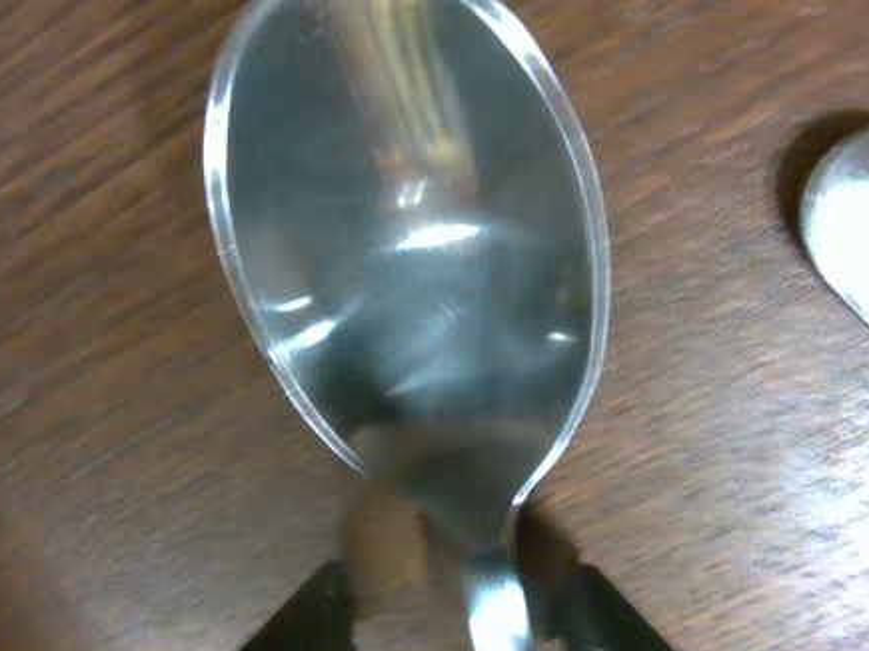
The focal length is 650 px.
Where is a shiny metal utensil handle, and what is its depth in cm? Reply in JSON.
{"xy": [502, 636], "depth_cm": 9.7}
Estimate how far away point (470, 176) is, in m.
0.081
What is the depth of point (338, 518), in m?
0.096
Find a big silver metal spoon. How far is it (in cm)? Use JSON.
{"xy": [404, 190], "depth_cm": 8.2}
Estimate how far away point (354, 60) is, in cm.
7.8
